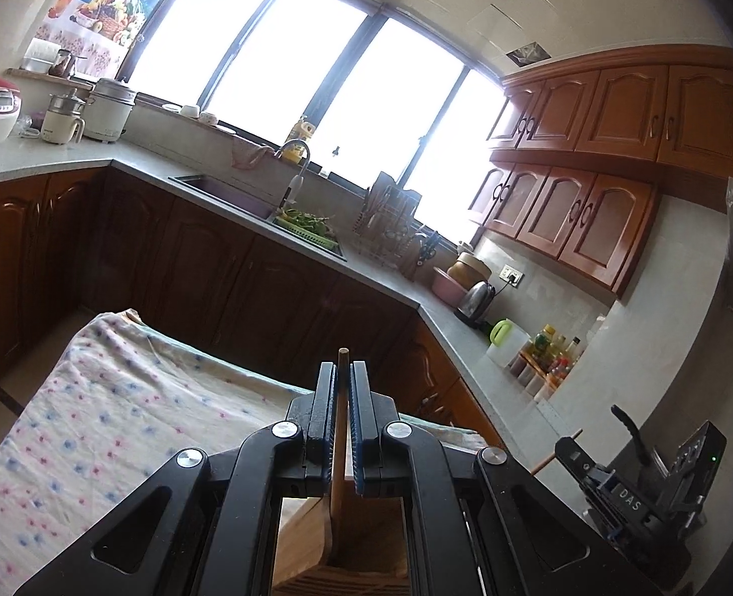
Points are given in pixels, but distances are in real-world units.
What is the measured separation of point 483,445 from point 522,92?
6.085 ft

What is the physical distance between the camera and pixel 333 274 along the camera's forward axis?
117.8 centimetres

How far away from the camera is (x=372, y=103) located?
5.301 feet

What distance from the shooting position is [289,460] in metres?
0.073

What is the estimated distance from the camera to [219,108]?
1445mm

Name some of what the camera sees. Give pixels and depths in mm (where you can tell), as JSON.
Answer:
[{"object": "floral cloth", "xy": [103, 414], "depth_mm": 228}, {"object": "chopstick", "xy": [339, 465]}, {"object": "holder", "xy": [349, 560]}]

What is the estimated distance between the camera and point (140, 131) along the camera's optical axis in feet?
3.988

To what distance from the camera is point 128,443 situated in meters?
0.225

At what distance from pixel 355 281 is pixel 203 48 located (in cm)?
172.8

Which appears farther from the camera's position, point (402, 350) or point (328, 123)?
point (328, 123)

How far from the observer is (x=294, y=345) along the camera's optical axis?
128.1cm

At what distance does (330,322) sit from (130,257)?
890mm

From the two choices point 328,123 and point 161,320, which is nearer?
point 161,320

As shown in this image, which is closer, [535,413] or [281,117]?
[535,413]

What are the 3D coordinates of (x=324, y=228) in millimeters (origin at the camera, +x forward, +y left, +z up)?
(1314, 179, 300)

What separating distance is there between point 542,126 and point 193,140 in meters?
1.792

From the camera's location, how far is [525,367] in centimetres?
106.4

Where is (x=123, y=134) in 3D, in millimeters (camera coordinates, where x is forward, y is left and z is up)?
(1175, 1360, 938)
